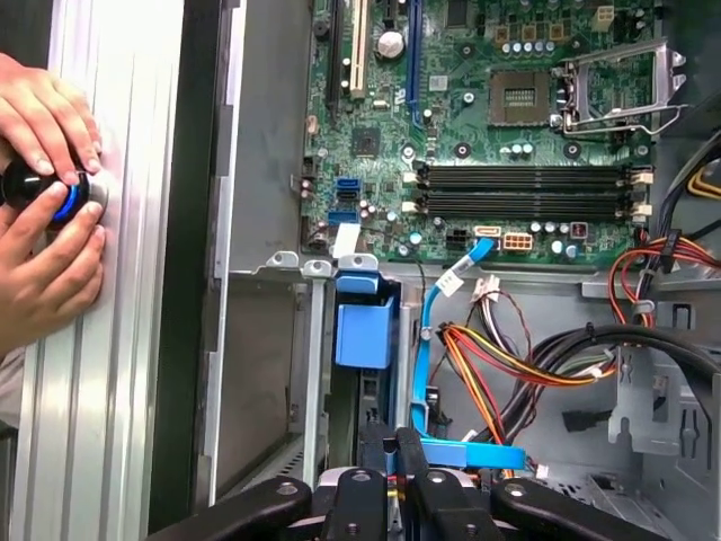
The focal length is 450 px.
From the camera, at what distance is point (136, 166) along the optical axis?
1.311 ft

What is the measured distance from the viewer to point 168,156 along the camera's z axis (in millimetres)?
399

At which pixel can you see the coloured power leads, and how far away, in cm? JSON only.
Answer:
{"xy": [496, 361], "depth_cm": 25.5}

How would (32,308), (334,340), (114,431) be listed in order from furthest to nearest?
(114,431)
(32,308)
(334,340)

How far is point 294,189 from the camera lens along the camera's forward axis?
336mm

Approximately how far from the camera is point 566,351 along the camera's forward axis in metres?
0.27

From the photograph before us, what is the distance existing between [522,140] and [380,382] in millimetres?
219

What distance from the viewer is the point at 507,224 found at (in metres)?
0.32

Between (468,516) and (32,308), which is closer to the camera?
(468,516)

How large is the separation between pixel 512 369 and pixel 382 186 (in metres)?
0.16

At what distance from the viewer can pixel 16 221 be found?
1.175ft

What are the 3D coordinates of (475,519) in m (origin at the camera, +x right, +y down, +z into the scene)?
(0.024, 0.050, 0.091)

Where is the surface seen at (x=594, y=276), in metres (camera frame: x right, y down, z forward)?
(0.165, 0.000, 0.313)

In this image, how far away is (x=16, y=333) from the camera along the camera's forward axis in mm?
377

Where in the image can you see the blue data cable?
[424,346]

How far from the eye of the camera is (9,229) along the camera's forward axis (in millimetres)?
357

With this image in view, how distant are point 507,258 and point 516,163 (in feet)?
0.22

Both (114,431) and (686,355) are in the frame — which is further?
(114,431)

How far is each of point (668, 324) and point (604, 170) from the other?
0.11m
